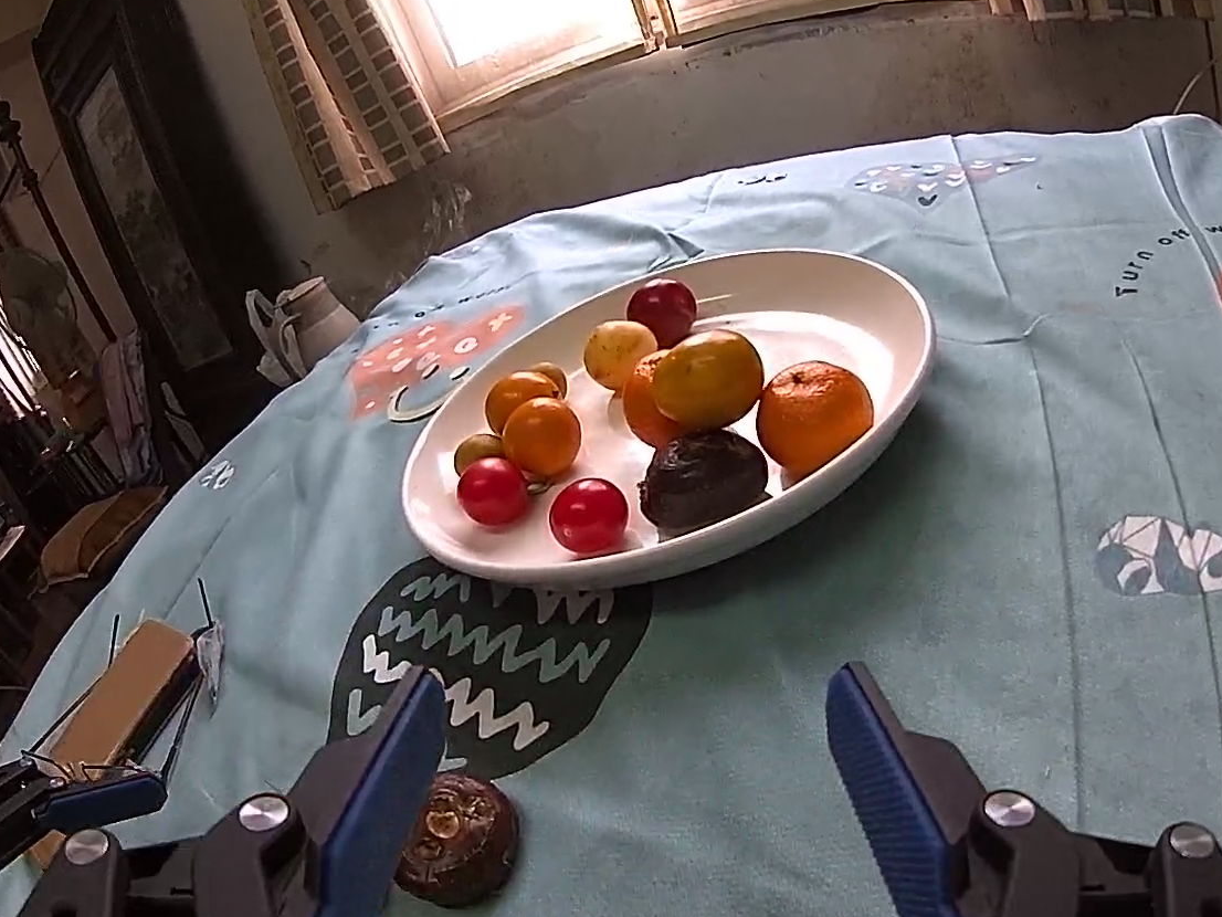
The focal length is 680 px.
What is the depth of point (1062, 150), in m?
0.422
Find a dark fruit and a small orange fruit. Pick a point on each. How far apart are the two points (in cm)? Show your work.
Dark fruit: at (702, 481), depth ≈ 23.8 cm
Small orange fruit: at (512, 390), depth ≈ 33.3 cm
Gap across the image ≈ 9.9 cm
Depth gap = 33.3 − 23.8 = 9.5 cm
Total distance = √(gap across the image² + depth gap²) = √(9.9² + 9.5²) = 13.7 cm
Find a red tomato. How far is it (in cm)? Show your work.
Location: (591, 515)
Opposite edges: (549, 517), (628, 517)
Size in the image = 628 − 549 = 79 px
Physical size ≈ 3.0 cm
Depth = focal length × physical size ÷ size in the image = 680 × 3.0 ÷ 79 = 25.8 cm
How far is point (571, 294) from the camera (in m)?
0.474
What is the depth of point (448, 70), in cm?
115.9
